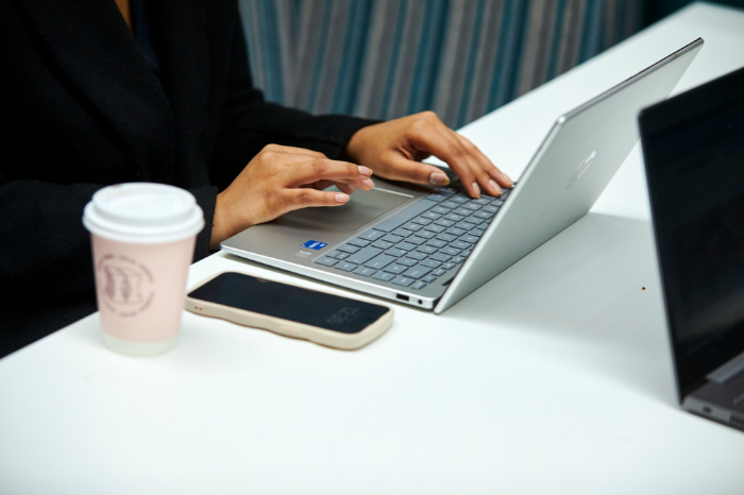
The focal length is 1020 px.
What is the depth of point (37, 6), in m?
0.925
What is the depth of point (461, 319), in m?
0.736
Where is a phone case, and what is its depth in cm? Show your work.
Pixel: (289, 325)
Edge pixels: (185, 304), (385, 331)
Span in pixels = √((385 − 185)² + (331 − 304)²) = 202 px
Physical span ≈ 13.8 cm
Depth = focal length × physical span / span in pixels = 1020 × 13.8 / 202 = 69.7 cm
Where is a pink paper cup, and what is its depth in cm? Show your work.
Pixel: (142, 263)
Edge pixels: (138, 355), (145, 183)
Span in pixels = √((145 − 138)² + (355 − 183)²) = 172 px
Physical span ≈ 10.6 cm
Depth = focal length × physical span / span in pixels = 1020 × 10.6 / 172 = 62.9 cm
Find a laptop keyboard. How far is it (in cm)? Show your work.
Pixel: (419, 239)
Edge pixels: (317, 262), (508, 192)
Span in pixels = √((508 − 317)² + (262 − 192)²) = 203 px
Physical span ≈ 16.4 cm
Depth = focal length × physical span / span in pixels = 1020 × 16.4 / 203 = 82.4 cm
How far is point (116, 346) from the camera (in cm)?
66.7
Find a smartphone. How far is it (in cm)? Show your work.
Pixel: (290, 310)
Edge pixels: (190, 291), (388, 327)
Span in pixels = √((388 − 190)² + (327 − 291)²) = 201 px
Physical span ≈ 14.0 cm
Depth = focal length × physical span / span in pixels = 1020 × 14.0 / 201 = 71.0 cm
